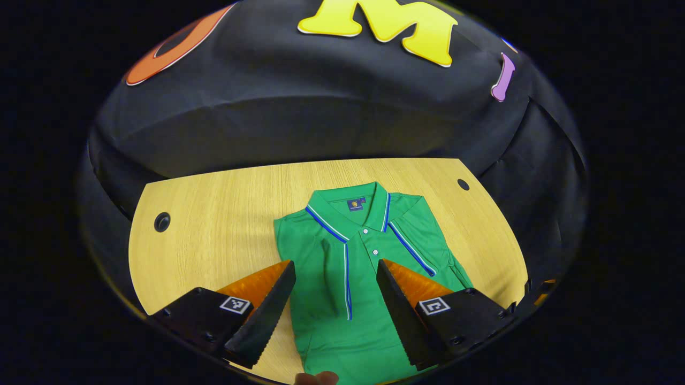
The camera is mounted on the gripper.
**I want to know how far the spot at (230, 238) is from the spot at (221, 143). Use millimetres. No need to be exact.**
223 millimeters

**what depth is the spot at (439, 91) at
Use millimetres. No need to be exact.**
287 millimeters

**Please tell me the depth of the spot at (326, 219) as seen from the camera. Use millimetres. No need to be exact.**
298 millimeters

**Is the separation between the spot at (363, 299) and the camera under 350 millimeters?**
yes

